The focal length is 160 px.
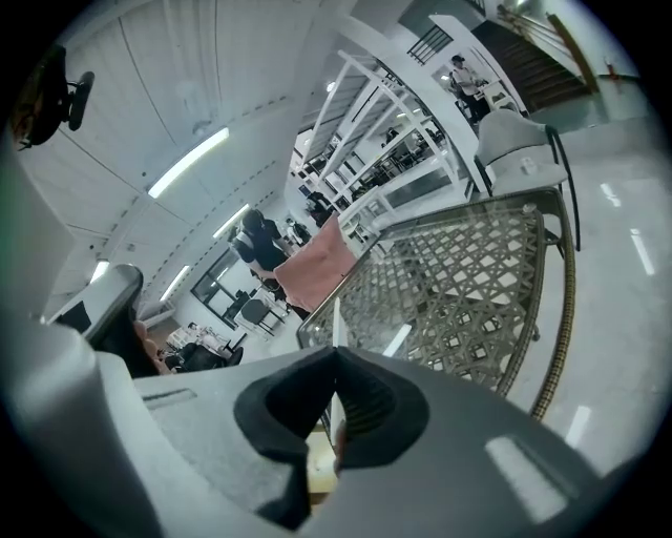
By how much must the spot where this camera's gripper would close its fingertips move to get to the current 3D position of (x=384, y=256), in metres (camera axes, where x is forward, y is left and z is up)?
(0.456, -0.177, 0.095)

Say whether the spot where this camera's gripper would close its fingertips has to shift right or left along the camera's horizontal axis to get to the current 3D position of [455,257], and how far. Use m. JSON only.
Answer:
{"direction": "right", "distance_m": 0.276}

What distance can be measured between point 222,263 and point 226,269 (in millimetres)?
247

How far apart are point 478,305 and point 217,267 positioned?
18.561 ft

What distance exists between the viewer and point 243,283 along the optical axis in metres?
4.549

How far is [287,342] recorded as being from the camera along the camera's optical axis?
7.400 ft

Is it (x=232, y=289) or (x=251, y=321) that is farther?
(x=232, y=289)

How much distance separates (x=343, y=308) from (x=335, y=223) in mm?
689

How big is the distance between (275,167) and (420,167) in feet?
12.358

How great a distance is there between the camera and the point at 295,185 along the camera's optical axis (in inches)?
210.14

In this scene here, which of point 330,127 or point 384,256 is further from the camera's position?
point 330,127

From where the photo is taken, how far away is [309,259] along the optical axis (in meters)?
0.895

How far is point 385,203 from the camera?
176.9 centimetres

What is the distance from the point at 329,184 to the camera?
6.351m

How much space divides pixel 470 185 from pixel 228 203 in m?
4.663

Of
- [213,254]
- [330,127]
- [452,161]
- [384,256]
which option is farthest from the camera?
[213,254]

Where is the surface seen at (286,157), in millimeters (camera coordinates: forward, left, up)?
(3530, 1392, 2950)

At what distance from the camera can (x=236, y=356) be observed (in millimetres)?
1868

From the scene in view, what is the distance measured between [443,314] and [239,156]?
11.712 ft

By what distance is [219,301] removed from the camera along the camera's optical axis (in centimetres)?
420.2

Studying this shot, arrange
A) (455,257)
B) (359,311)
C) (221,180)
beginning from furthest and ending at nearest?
(221,180) > (359,311) > (455,257)

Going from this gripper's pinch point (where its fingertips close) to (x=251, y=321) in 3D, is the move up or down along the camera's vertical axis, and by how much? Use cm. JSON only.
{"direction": "down", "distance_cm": 89.8}

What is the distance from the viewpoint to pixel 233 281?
4.420 metres

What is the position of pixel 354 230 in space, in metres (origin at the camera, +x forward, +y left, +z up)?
(2.411, -0.246, 0.594)

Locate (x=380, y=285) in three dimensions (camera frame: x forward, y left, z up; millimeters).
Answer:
(461, -126, -51)

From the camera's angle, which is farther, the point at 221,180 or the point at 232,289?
the point at 232,289

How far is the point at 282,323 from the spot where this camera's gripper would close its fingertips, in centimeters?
328.0
